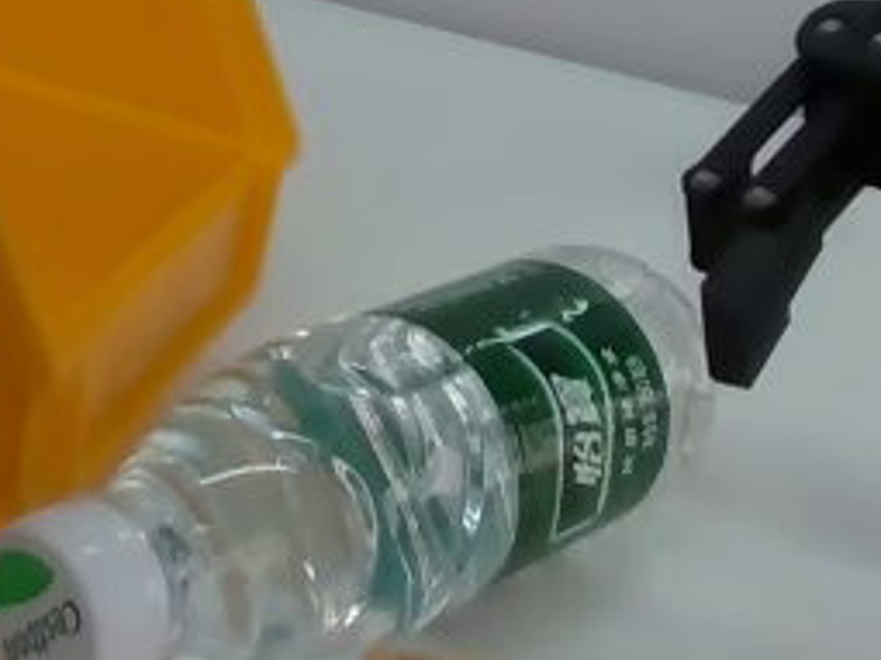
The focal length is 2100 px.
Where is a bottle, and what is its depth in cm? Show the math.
Location: (364, 478)
Opposite edges: (285, 335), (394, 634)
Size in pixels = √((394 - 285)² + (634 - 335)²) = 318 px
Actual size ≈ 5.9 cm
Depth = focal length × actual size / size in pixels = 2100 × 5.9 / 318 = 39.0 cm
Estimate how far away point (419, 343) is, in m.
0.402
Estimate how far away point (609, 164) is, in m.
0.678
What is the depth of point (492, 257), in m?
0.592
